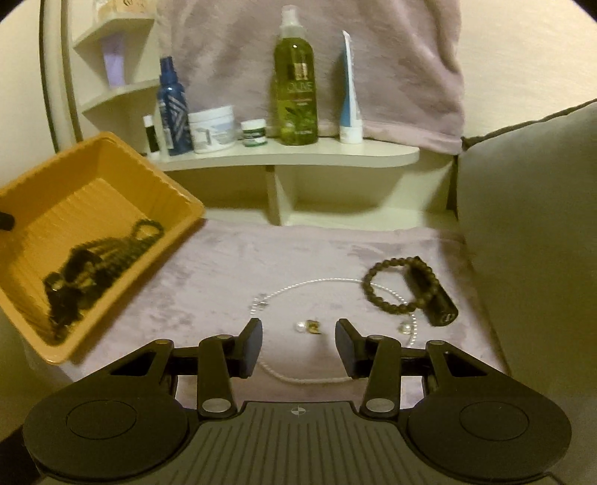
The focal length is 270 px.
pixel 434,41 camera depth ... 23 cm
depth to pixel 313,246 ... 30 cm
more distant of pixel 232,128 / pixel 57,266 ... pixel 232,128
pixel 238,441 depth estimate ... 5 cm
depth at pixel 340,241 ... 31 cm
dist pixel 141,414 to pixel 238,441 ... 2 cm
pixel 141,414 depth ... 5 cm
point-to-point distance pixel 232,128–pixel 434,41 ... 28 cm
